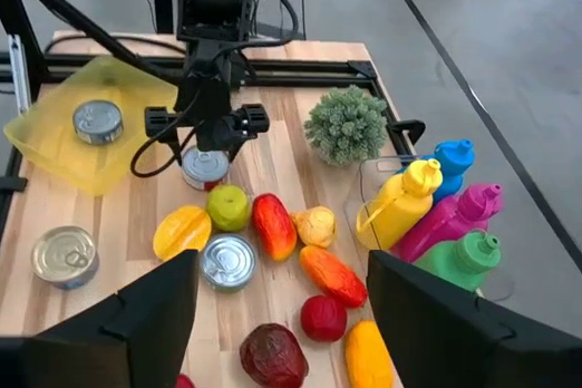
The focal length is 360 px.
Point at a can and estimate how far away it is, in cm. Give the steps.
Pixel: (64, 255)
Endpoints: (65, 226), (65, 289)
Size in pixels = 289 − 226 = 63 px
True size ≈ 8.9 cm
Distance from the camera = focal length × true size ÷ size in pixels = 360 × 8.9 ÷ 63 = 50.9 cm
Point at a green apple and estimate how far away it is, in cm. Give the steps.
Pixel: (228, 200)
Endpoints: (228, 185), (228, 231)
Size in pixels = 231 − 185 = 46 px
True size ≈ 7.3 cm
Distance from the camera = focal length × true size ÷ size in pixels = 360 × 7.3 ÷ 46 = 57.1 cm
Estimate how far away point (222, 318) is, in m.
0.532
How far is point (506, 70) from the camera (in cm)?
257.6
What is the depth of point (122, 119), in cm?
71.2
